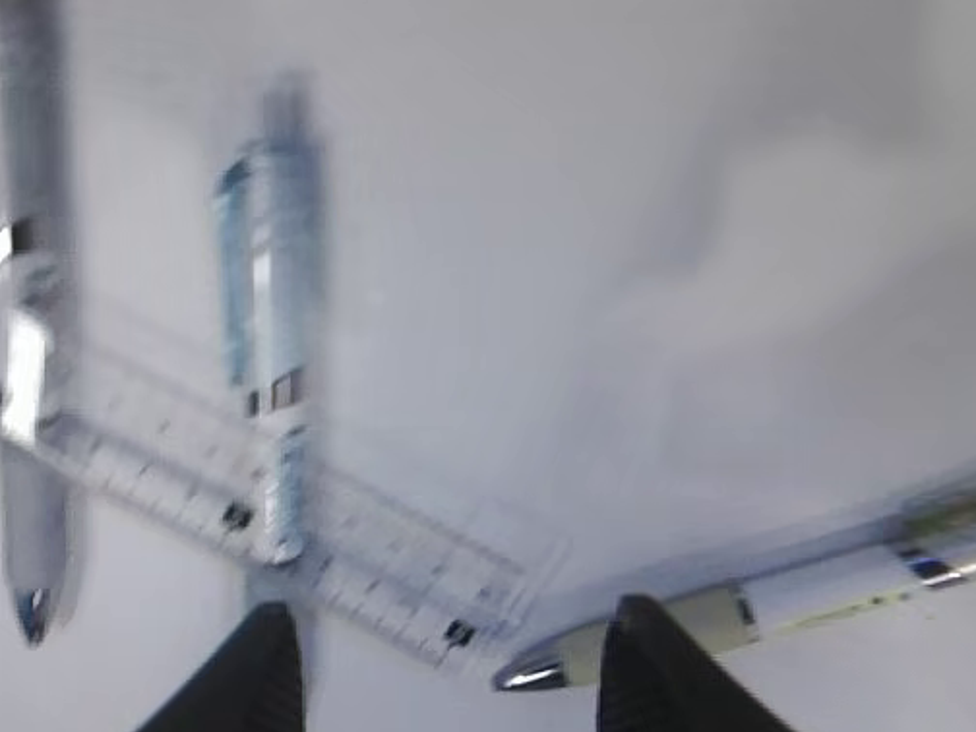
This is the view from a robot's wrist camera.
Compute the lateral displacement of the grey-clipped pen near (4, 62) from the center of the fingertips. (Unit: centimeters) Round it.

left 7

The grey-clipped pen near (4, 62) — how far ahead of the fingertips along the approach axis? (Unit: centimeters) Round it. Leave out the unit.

8

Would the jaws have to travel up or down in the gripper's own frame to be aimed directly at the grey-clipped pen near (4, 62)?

up

